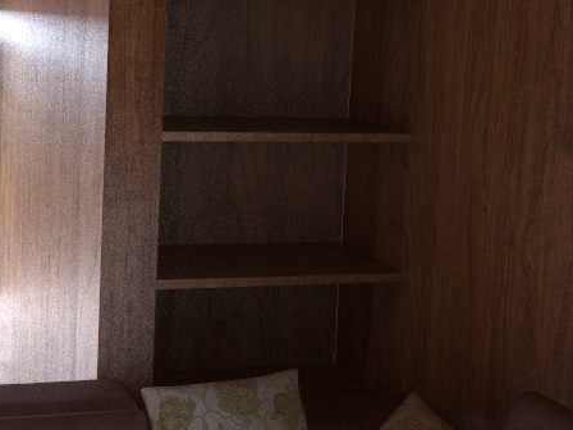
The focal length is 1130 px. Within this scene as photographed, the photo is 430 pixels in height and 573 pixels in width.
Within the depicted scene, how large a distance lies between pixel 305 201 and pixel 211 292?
39 centimetres

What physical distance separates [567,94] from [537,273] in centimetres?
40

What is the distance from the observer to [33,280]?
3.80 metres

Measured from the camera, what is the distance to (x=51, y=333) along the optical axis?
137 inches

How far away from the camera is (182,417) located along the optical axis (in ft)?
8.50

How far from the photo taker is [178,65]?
3221 mm

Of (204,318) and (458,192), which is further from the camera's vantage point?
(204,318)

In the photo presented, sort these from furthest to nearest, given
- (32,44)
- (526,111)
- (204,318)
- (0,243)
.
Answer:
1. (0,243)
2. (32,44)
3. (204,318)
4. (526,111)

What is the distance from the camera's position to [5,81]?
4.46 metres

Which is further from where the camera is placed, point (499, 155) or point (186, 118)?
point (186, 118)

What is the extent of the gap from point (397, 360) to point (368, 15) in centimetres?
98

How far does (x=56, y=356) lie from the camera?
339 centimetres

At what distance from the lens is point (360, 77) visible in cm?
336

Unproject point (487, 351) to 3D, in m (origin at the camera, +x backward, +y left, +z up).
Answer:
(-2.75, -0.47, -0.32)

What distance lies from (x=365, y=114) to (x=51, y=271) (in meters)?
1.07

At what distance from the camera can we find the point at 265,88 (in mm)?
3331

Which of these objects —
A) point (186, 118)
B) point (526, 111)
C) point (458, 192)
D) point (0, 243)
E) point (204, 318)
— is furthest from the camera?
point (0, 243)

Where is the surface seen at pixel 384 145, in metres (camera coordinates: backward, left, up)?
(-3.22, -0.27, 0.20)

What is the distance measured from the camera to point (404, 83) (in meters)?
3.10

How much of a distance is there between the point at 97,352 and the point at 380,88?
109 centimetres

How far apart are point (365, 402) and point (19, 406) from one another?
3.02 ft

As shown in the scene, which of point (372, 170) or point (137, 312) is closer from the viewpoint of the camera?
point (137, 312)

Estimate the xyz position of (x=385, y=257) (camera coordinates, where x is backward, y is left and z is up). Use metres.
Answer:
(-3.23, -0.27, -0.12)
